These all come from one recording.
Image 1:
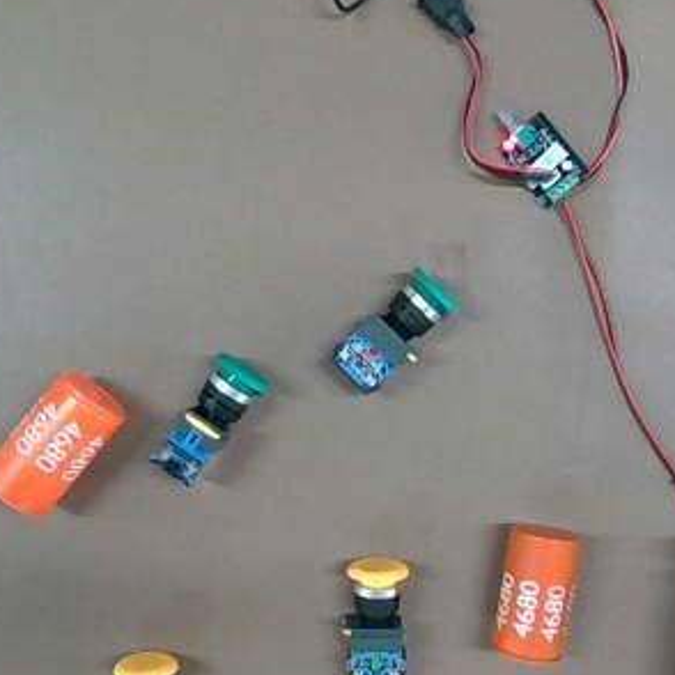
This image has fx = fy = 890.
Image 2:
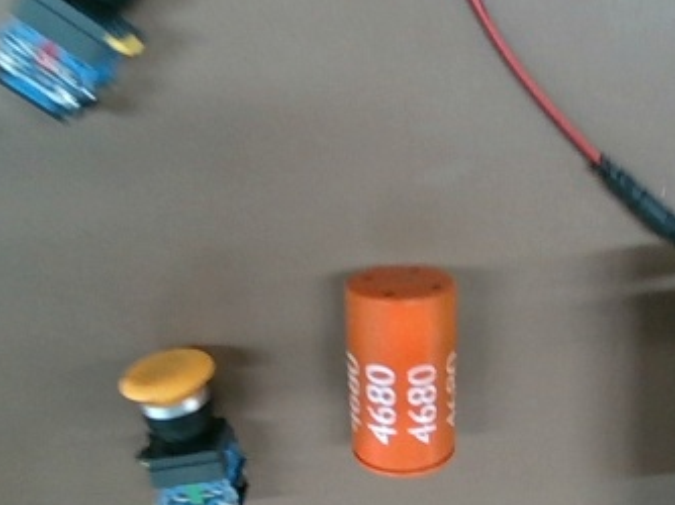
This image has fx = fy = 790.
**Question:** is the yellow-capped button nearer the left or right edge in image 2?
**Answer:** left

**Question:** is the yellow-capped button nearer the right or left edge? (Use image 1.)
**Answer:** left

